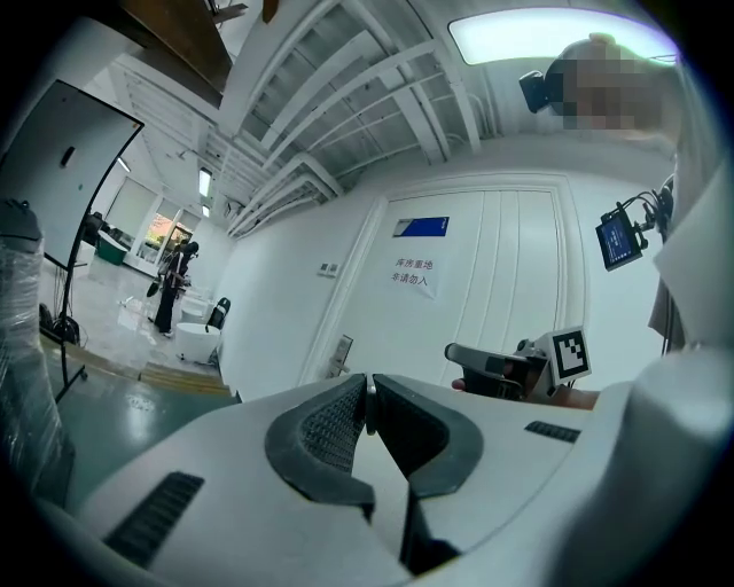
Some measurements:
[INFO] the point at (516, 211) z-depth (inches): 22.5
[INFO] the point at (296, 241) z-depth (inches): 67.4
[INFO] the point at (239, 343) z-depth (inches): 70.2
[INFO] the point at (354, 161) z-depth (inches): 56.6
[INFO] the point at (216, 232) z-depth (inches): 136.3
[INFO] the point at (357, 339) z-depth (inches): 32.5
